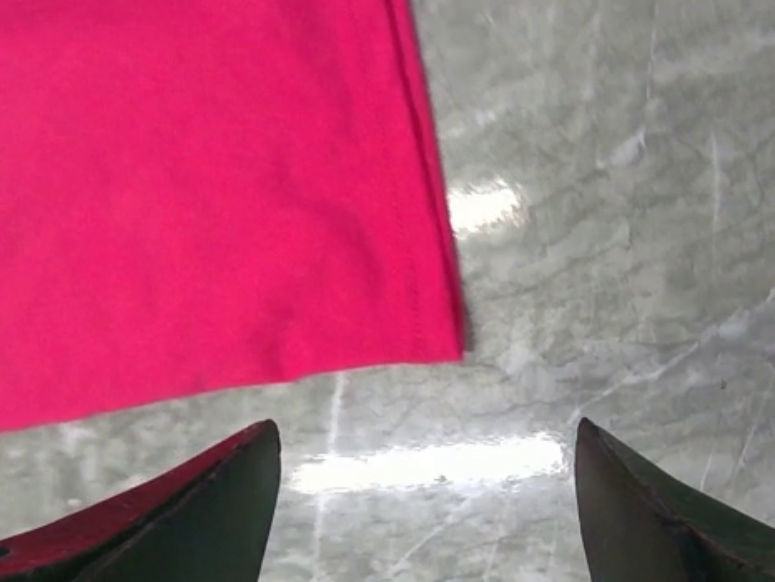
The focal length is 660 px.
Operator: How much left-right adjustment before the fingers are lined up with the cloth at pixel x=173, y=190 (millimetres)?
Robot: Left: 107 millimetres.
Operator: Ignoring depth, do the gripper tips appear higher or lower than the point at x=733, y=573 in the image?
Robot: Higher.
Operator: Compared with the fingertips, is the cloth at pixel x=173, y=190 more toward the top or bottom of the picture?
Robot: Top.
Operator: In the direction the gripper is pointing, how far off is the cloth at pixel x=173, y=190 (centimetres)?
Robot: 13.9 centimetres.
